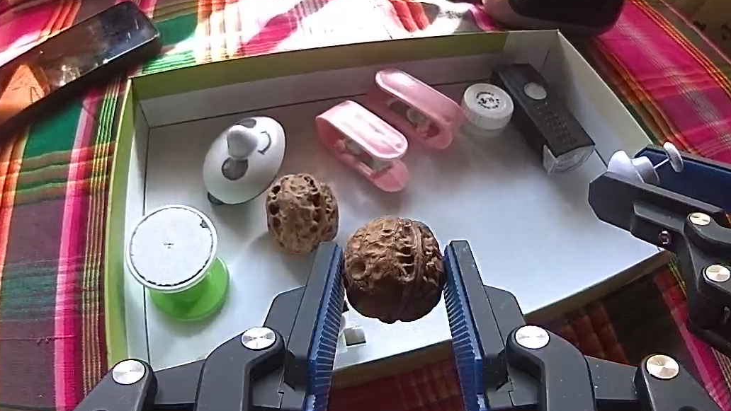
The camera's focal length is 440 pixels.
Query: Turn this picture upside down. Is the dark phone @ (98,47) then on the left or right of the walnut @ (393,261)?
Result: right
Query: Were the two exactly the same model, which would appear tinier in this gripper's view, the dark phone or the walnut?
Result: the dark phone
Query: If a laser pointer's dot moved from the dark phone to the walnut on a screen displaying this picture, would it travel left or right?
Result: right
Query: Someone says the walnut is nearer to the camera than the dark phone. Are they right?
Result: yes
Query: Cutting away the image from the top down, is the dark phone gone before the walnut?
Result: yes
